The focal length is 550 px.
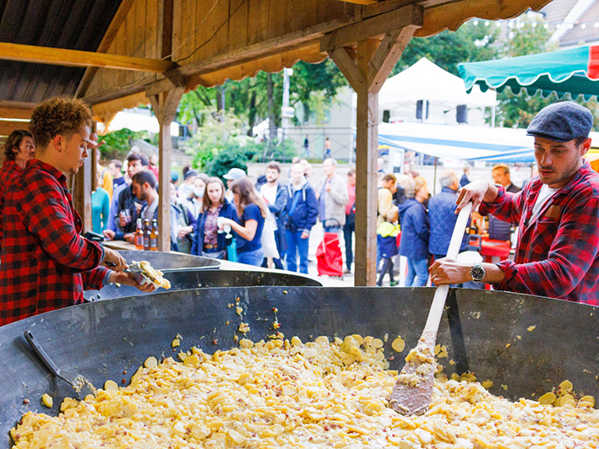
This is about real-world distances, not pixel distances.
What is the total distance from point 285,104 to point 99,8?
12300 mm

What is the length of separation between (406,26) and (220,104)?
1883 cm

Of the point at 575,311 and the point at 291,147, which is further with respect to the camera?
the point at 291,147

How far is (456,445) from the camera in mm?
1482

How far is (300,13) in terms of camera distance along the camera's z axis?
12.7 ft

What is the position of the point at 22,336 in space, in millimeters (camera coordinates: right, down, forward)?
(-780, 315, 1540)

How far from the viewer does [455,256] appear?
81.6 inches

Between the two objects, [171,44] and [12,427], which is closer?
[12,427]

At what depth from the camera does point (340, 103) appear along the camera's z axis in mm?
23250

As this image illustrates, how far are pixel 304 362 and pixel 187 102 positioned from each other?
21.2 metres

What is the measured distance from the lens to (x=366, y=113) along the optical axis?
3.45 meters

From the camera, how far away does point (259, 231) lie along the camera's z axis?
18.0 ft

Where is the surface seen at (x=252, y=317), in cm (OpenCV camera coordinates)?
(-18, 36, 213)

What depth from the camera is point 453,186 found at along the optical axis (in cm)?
614

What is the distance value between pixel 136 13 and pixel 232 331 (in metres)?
5.51

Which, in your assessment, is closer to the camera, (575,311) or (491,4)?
(575,311)

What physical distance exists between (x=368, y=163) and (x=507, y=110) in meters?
17.8

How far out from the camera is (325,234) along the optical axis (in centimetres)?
721

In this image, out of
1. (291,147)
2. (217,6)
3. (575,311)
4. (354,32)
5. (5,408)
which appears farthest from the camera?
(291,147)

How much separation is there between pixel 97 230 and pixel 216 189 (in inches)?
134

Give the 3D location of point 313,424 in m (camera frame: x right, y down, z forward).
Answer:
(0.04, 0.59, 1.61)

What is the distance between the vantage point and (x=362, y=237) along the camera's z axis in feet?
11.6

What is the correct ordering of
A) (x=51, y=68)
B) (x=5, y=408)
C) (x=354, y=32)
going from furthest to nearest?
(x=51, y=68), (x=354, y=32), (x=5, y=408)
